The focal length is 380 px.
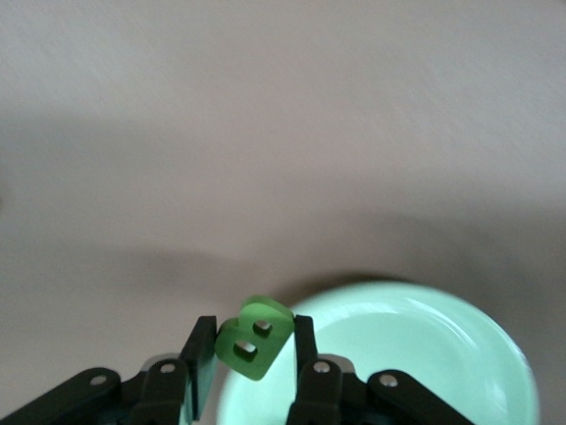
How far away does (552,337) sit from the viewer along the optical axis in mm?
260

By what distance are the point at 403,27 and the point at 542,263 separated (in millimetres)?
174

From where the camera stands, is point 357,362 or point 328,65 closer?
point 328,65

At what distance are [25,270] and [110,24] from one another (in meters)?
0.16

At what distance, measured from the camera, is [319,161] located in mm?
227

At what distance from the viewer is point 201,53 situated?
0.21 meters

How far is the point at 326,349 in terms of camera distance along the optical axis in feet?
0.82

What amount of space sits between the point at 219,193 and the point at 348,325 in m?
0.12

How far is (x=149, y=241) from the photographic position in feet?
0.77

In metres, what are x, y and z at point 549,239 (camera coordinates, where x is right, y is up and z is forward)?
(0.171, -0.017, 0.244)

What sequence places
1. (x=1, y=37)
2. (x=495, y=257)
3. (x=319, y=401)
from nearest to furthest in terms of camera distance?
(x=319, y=401) → (x=1, y=37) → (x=495, y=257)

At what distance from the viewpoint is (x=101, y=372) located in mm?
111

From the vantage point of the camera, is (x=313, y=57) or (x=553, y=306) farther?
(x=553, y=306)

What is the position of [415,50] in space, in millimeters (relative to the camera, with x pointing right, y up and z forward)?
(75, 92, 215)

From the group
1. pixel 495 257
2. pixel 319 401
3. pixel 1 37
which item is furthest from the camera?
pixel 495 257

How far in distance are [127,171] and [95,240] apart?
0.161 feet

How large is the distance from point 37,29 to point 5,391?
234 millimetres

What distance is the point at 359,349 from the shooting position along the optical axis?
25.2 cm

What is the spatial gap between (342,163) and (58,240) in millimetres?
182

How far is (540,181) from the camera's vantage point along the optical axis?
235 mm

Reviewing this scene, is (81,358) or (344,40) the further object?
(81,358)

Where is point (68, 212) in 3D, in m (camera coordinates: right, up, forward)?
(-0.131, 0.000, 0.229)

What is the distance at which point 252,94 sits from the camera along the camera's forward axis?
0.714 feet
